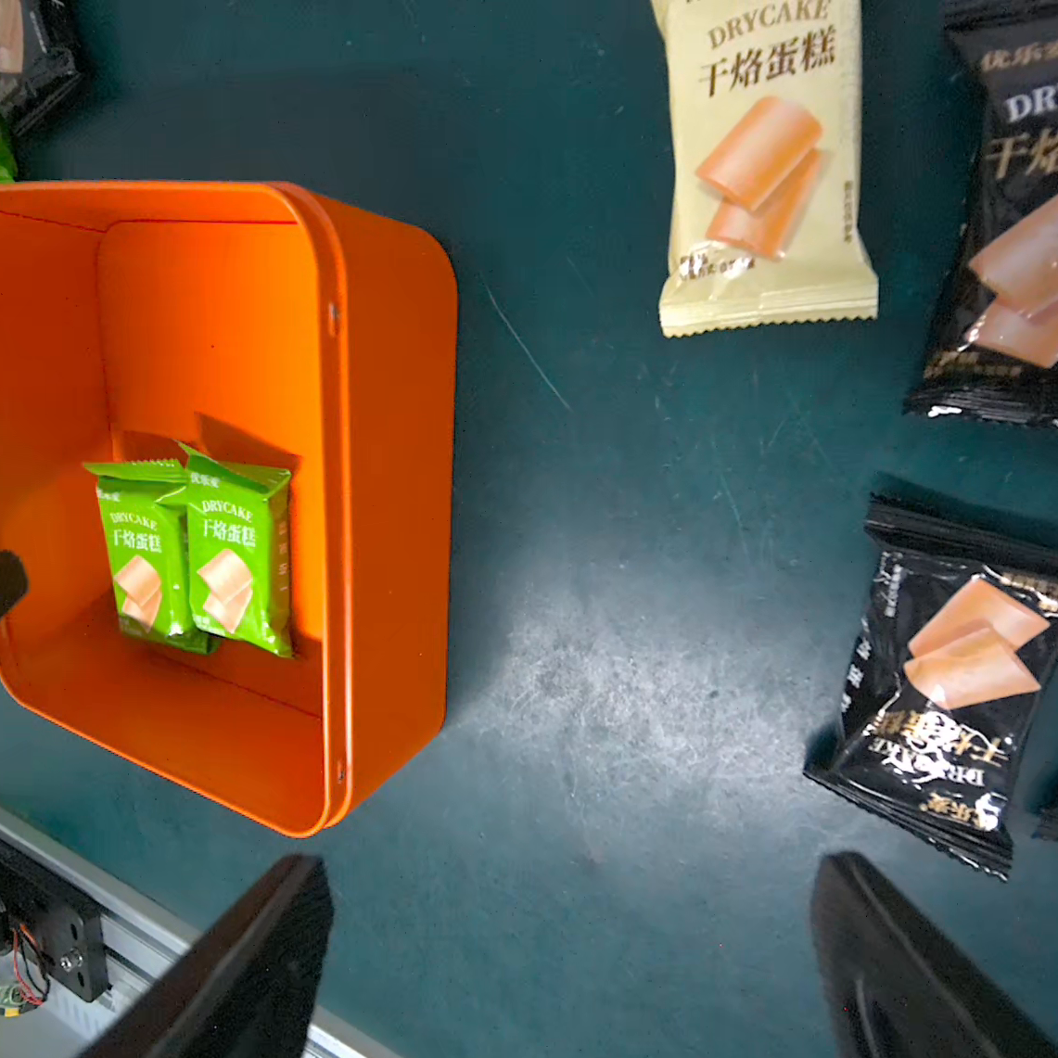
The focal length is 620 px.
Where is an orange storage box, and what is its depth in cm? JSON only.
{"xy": [231, 318], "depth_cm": 25.3}
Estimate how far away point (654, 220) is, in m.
0.18
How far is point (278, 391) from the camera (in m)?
0.25
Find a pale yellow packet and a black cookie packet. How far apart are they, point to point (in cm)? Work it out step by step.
Pale yellow packet: pixel (769, 261), depth ~ 16.0 cm
Black cookie packet: pixel (966, 619), depth ~ 15.4 cm
Difference in the image plane ~ 9.7 cm
Depth difference = 16.0 - 15.4 = 0.6 cm
Distance = sqrt(difference in the image plane**2 + depth difference**2) = sqrt(9.7**2 + 0.6**2) = 9.7 cm
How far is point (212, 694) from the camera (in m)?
0.28
